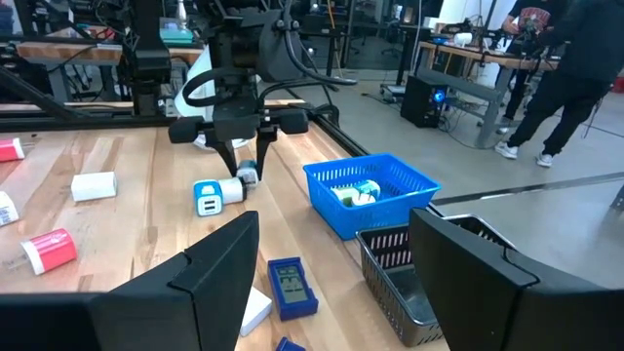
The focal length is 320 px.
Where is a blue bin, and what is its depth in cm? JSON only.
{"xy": [393, 209], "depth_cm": 38.4}
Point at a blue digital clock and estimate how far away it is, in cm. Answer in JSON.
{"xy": [295, 300], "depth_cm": 29.3}
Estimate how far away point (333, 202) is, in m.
0.37
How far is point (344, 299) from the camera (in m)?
0.32
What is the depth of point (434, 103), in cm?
344.2
